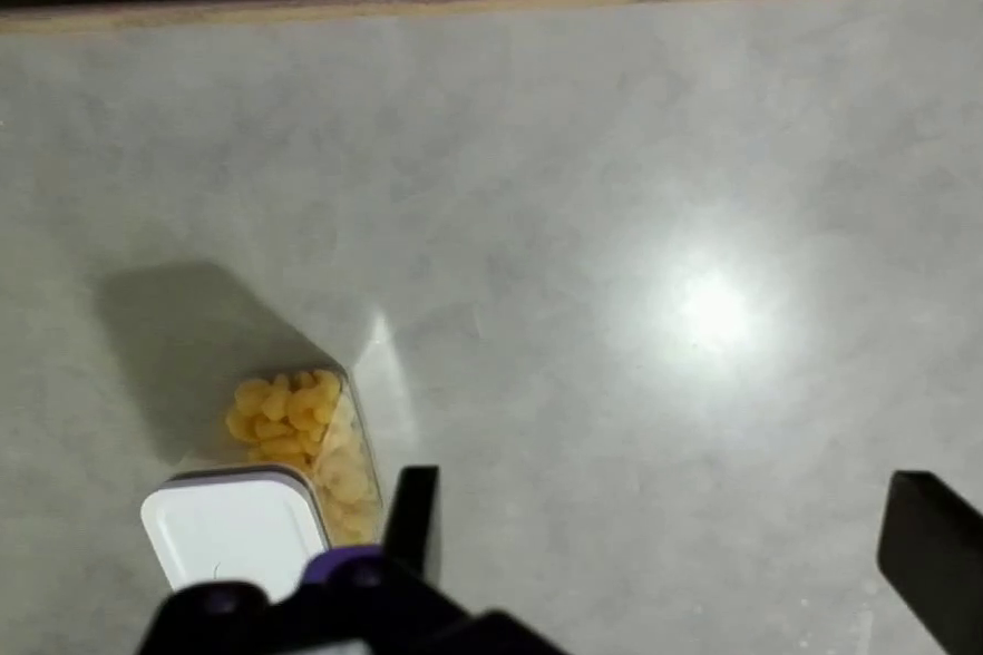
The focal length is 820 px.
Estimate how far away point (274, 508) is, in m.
0.480
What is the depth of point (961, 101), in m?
0.510
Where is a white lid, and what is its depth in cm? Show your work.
Pixel: (230, 519)
Opposite edges: (154, 546), (321, 528)
Size in pixels = sqrt((321 - 154)^2 + (546 - 528)^2) = 168 px
Actual size: about 10.5 cm
Distance = focal length * actual size / size in pixels = 820 * 10.5 / 168 = 51.2 cm
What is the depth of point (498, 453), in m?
0.654
